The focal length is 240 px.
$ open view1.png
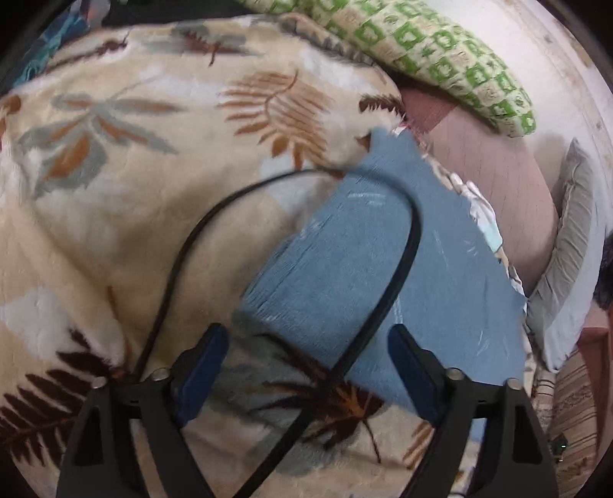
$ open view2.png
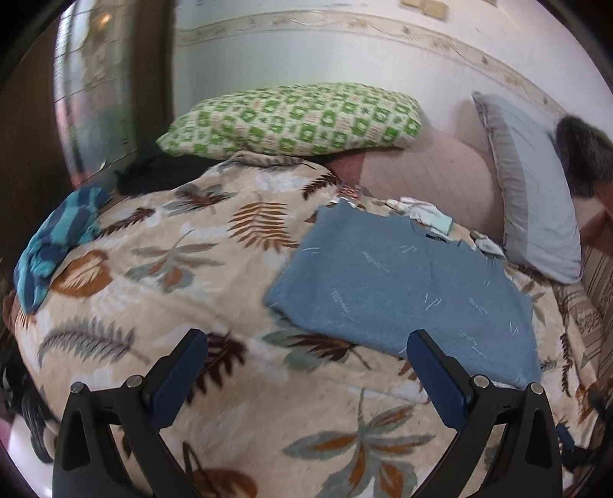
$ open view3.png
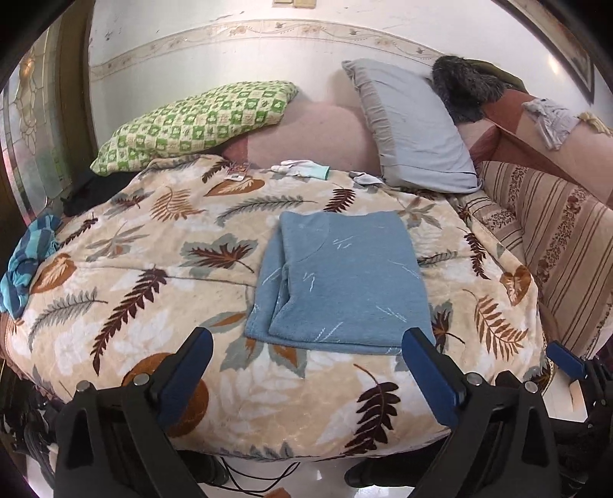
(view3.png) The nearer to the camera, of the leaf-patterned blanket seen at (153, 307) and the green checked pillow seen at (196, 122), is the leaf-patterned blanket.
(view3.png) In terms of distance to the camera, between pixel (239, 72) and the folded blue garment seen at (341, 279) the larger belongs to pixel (239, 72).
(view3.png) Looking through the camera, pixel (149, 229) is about 16.9 inches away.
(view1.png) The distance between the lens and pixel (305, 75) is 8.8 inches.
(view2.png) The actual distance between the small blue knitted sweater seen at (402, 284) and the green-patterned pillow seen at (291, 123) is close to 16.3 inches.
